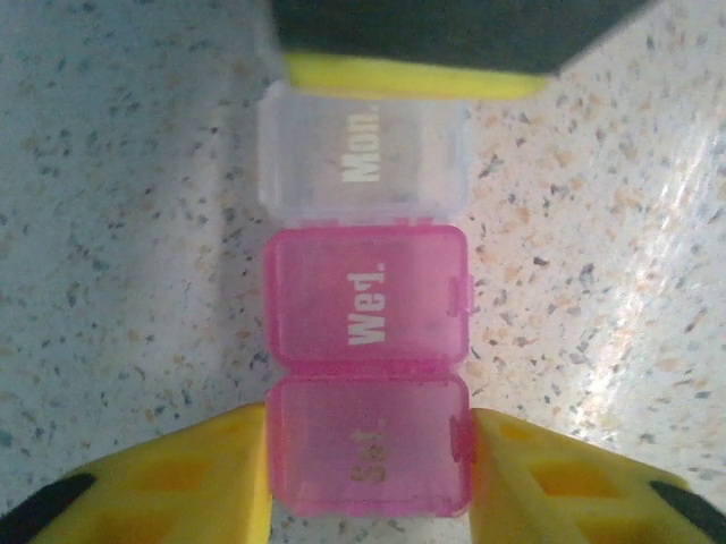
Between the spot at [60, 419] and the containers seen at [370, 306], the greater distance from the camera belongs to the spot at [60, 419].
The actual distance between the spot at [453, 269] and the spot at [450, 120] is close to 3.0 centimeters.
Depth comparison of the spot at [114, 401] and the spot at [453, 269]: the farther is the spot at [114, 401].
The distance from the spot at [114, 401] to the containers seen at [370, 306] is 7.7 centimeters.
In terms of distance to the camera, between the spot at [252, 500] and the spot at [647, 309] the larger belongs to the spot at [647, 309].
